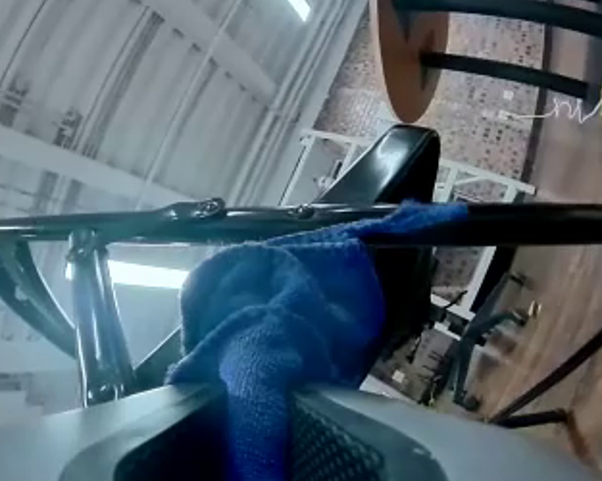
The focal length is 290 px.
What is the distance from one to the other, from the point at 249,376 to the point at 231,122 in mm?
3522

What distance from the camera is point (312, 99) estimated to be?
3.518 meters

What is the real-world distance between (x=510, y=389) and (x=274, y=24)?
3932 mm

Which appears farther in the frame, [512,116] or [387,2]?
[512,116]

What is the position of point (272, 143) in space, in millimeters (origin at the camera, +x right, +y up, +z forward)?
(-329, 1167, 3366)

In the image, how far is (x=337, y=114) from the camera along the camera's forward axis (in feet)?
11.066

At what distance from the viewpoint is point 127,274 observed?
2224 mm

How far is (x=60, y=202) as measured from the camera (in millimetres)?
2007

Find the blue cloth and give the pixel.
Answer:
(279,329)

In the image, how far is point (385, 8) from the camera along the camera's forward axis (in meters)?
0.791

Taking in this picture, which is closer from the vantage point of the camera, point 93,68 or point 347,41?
point 93,68

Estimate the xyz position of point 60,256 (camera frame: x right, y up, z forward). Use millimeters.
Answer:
(-2148, -155, 2080)

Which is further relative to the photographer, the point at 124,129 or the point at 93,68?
the point at 124,129

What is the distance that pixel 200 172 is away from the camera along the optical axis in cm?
308.3

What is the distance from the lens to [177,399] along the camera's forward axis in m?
0.076

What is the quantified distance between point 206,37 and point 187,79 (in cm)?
46.5

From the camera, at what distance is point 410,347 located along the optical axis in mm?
1397

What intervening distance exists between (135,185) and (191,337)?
260.0cm

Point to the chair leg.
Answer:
(597, 220)
